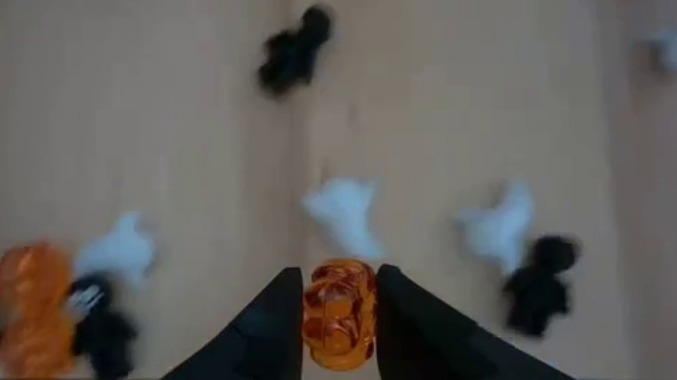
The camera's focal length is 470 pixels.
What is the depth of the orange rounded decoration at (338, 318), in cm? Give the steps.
True size ≈ 2.3 cm
Endpoints: (337, 369), (341, 260)
Size in pixels = sqrt((341 - 337)^2 + (369 - 260)^2) = 109 px
Depth = focal length * true size / size in pixels = 470 * 2.3 / 109 = 9.9 cm
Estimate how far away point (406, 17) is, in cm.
17.6
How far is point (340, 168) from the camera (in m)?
0.167
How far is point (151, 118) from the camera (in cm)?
17.0
